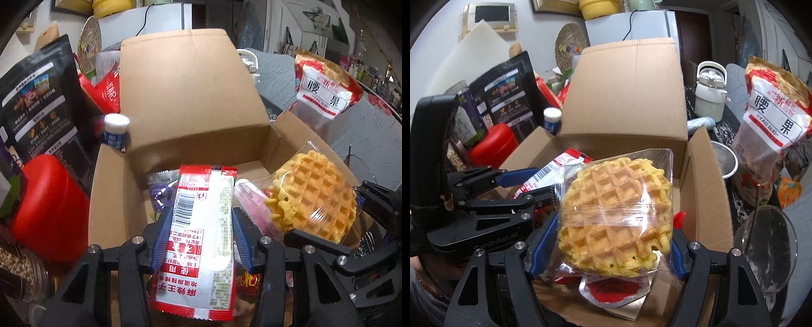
> For this image, determine the depth of the white kettle located at (710, 96).
(A) 54.8cm (B) 18.6cm (C) 32.0cm (D) 10.9cm
C
> Is the metal bowl located at (726, 161) nearer the camera than the red foil pouch located at (611, 294), or is it the reverse?
(A) the red foil pouch (B) the metal bowl
A
> Need depth of point (615, 125) from the camera.
(A) 24.1cm (B) 50.1cm
A
> In terms of depth, which comes first from the camera: point (534, 228) or point (708, 160)?
(A) point (708, 160) (B) point (534, 228)
B
> Kindly provide the distance between point (615, 125) and the white kettle located at (710, 96).
(A) 50.5cm (B) 31.2cm
B
